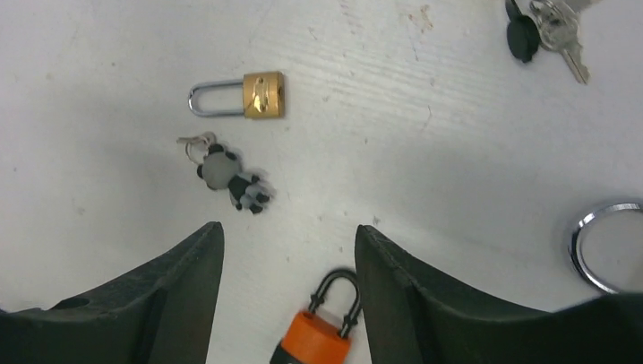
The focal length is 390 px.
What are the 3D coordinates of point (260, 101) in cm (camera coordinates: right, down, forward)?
(-4.1, -5.3, 25.7)

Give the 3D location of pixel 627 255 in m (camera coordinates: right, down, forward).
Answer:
(0.166, 0.040, 0.221)

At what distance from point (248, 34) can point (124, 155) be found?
0.466ft

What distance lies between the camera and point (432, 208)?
246mm

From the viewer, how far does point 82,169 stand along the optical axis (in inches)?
12.64

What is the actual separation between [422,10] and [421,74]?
0.124 feet

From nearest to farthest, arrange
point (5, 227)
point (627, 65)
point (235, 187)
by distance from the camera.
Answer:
point (627, 65)
point (235, 187)
point (5, 227)

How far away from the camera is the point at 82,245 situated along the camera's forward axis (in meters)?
0.33

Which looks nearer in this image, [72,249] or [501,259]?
[501,259]

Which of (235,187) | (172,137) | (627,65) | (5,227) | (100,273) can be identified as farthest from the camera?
(5,227)

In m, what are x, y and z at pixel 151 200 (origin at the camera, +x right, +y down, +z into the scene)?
(-0.137, 0.015, 0.305)

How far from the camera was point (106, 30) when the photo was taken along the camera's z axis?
0.30 m

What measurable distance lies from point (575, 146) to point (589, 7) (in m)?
0.07

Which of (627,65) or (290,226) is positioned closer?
(627,65)

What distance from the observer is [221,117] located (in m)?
0.28

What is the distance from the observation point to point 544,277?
9.17 inches

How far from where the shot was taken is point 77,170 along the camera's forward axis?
1.060 feet

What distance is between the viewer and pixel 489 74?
0.23 meters

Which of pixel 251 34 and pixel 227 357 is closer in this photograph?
pixel 251 34

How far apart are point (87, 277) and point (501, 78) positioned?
0.36 meters

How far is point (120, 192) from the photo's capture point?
1.025ft

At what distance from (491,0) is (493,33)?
0.02m

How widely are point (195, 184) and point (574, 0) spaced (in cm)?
26.2
